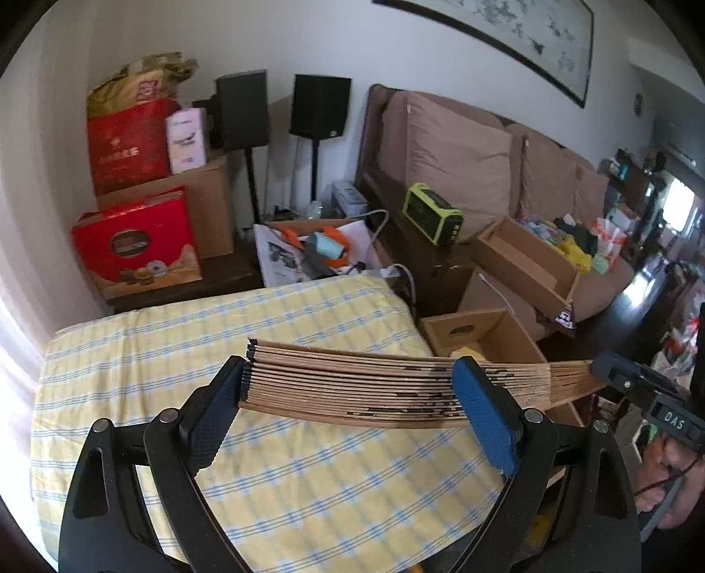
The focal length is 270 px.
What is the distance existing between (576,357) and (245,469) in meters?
1.607

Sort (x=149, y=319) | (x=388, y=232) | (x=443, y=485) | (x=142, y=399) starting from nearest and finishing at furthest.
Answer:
1. (x=443, y=485)
2. (x=142, y=399)
3. (x=149, y=319)
4. (x=388, y=232)

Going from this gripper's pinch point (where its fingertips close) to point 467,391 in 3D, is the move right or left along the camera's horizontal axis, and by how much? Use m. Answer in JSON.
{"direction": "right", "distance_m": 0.046}

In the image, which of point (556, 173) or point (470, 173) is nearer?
point (470, 173)

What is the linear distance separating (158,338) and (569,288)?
3.614ft

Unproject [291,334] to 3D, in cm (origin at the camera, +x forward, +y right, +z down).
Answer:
(34.0, -7.6, 6.5)

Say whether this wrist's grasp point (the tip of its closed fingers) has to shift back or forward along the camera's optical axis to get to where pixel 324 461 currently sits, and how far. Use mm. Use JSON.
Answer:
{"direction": "forward", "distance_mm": 92}

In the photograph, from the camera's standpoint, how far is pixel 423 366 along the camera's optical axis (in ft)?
0.371

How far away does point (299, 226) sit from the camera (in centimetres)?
79.4

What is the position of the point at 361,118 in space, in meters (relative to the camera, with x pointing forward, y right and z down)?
(0.963, 0.048, -0.672)

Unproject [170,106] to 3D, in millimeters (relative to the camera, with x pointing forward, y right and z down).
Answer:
(456, -447, -442)

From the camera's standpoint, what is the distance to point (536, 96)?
1.016 m

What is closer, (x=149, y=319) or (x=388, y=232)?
(x=149, y=319)

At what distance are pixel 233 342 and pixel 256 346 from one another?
0.248 m

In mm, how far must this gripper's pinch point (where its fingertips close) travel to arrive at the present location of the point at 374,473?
174

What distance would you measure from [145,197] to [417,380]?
27.24 inches

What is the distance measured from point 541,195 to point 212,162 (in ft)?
4.586

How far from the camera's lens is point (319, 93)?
68.1 centimetres

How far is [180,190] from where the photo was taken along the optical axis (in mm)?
521

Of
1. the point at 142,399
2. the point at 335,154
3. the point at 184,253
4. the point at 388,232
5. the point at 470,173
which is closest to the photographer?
the point at 142,399

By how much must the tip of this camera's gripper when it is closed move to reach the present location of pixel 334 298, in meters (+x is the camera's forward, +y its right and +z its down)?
(0.266, -0.023, -0.014)

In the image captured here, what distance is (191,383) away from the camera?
263mm

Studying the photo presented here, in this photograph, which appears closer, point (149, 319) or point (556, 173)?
point (149, 319)

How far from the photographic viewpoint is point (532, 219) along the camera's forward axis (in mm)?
939

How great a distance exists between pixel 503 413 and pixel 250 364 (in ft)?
0.303

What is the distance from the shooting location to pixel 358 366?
0.106m

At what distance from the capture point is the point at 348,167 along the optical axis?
1.093 meters
